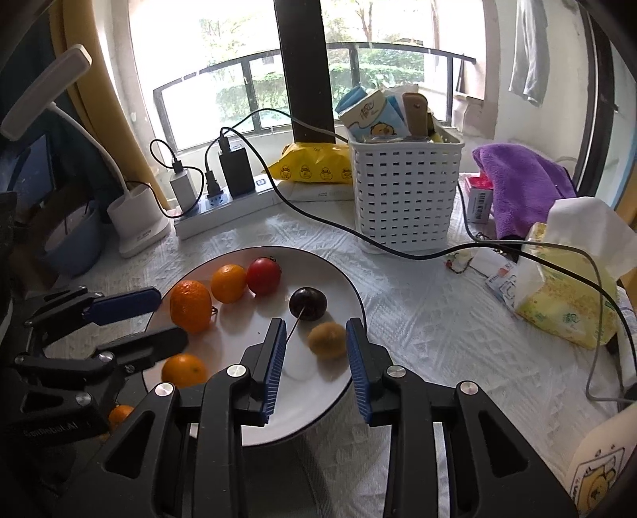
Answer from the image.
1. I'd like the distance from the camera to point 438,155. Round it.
17 centimetres
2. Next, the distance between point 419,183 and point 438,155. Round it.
3 centimetres
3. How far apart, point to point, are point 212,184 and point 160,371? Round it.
28 centimetres
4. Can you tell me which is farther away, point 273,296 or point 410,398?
Point 273,296
